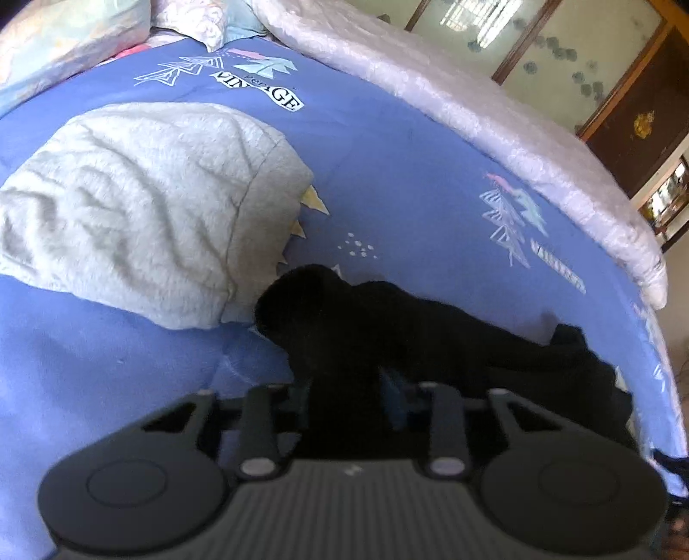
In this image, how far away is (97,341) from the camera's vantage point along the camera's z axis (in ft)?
0.494

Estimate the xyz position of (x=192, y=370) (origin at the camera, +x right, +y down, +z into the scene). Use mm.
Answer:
(-98, 46, 172)

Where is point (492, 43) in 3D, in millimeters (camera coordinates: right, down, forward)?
(828, -1489, 1314)

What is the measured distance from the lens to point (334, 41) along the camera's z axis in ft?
2.063

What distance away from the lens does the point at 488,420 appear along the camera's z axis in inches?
3.18

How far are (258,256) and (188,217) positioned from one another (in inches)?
2.28

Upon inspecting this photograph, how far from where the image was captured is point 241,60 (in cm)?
49.5

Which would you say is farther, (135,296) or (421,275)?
(421,275)

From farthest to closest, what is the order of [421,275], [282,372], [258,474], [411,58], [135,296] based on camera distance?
1. [411,58]
2. [421,275]
3. [282,372]
4. [135,296]
5. [258,474]

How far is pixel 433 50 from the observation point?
1042 mm

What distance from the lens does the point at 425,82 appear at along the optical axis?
0.657 meters

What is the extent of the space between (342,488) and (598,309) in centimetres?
64.7

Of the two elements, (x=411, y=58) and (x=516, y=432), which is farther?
(x=411, y=58)

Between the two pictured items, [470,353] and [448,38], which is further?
[448,38]

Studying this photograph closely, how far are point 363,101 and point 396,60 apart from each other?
0.295 metres

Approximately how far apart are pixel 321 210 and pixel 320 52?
61.8cm

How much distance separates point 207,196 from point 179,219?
0.028 meters

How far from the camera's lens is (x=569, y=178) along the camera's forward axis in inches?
27.33

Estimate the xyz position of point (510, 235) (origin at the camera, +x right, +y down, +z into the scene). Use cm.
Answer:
(25.3, -9.5, 46.4)

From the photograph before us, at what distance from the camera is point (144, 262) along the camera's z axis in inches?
6.59

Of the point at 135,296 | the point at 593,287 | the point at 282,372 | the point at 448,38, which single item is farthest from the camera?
the point at 448,38

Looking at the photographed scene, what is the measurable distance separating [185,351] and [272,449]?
0.142 m

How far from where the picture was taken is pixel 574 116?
141.8 centimetres
